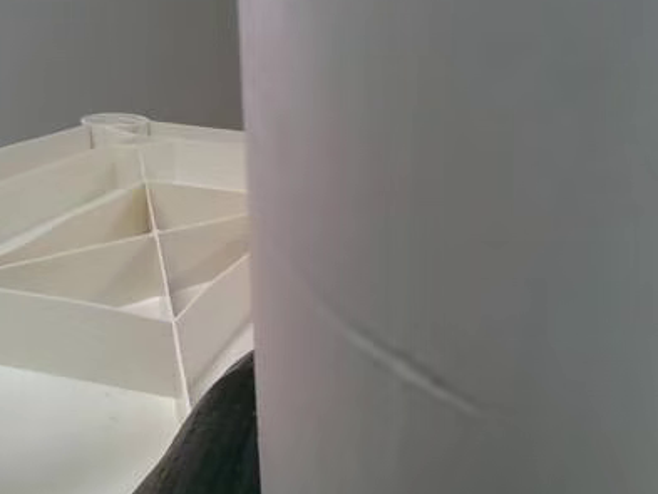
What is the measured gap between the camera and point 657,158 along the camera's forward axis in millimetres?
49

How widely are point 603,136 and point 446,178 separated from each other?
1.2 centimetres

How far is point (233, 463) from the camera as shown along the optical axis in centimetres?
6.3

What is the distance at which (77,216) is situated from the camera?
39.1 centimetres

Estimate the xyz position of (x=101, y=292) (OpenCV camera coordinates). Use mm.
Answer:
(-107, 22, 327)

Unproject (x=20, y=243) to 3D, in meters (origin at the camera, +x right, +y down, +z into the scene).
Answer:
(-0.164, -0.001, 0.373)

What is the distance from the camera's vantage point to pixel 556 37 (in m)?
0.05

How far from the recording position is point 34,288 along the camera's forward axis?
30.5cm

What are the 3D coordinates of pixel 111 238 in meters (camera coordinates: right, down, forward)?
(-0.123, -0.004, 0.394)

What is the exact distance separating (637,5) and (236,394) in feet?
0.17

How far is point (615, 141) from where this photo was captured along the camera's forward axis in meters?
0.05

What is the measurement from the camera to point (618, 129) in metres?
0.05

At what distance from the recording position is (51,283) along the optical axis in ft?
1.03

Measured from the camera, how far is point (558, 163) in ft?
0.16
